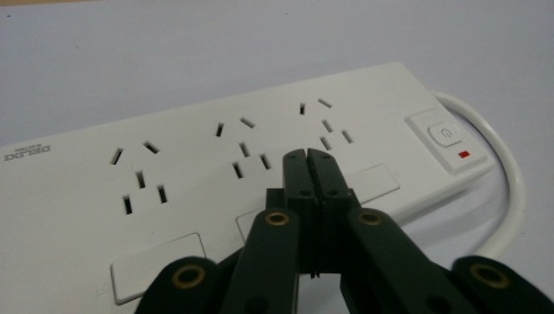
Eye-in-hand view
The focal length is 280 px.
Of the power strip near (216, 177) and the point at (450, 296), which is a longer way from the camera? the power strip near (216, 177)
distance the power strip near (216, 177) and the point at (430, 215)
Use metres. around 0.114 m
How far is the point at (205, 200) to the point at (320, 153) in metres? around 0.049 m
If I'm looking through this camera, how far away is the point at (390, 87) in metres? around 0.167 m
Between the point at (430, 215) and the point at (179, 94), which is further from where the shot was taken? the point at (179, 94)
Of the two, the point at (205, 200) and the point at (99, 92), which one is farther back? the point at (99, 92)
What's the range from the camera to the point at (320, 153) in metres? around 0.098 m
